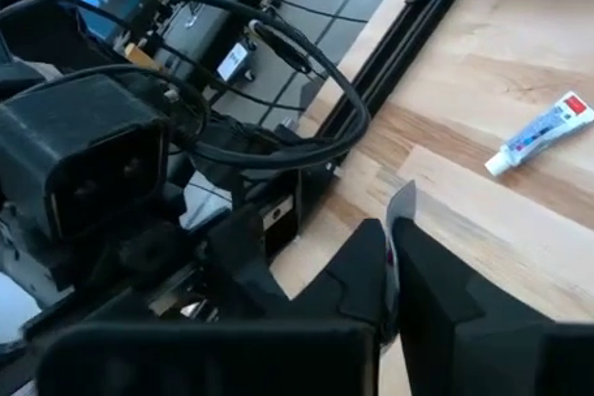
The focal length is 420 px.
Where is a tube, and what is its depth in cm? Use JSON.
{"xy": [571, 115], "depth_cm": 37.5}
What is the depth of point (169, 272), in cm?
17.9
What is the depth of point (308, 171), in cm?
58.8
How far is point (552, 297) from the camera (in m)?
0.32
